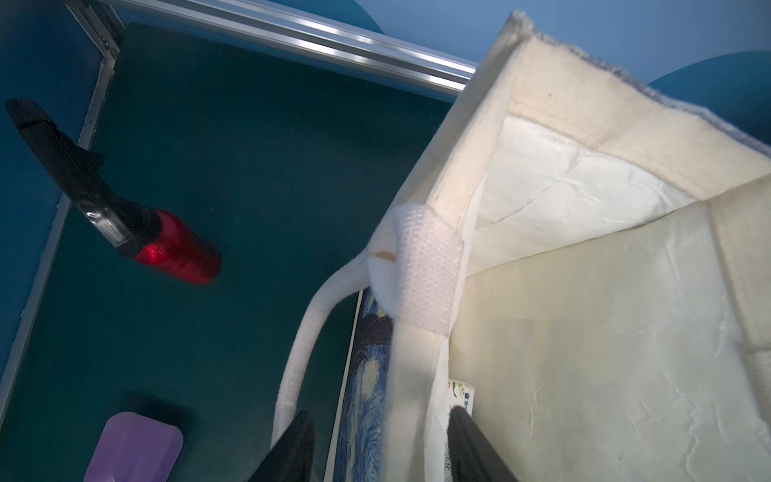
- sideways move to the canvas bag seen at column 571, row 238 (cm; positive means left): -13.9
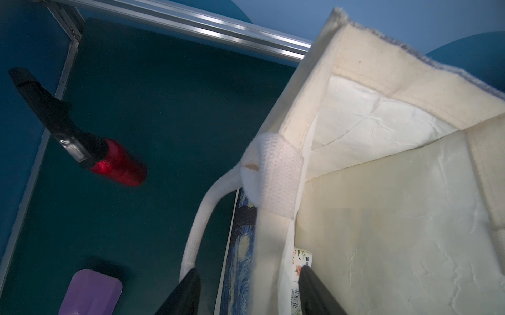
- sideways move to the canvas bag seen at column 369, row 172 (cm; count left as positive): -15.4
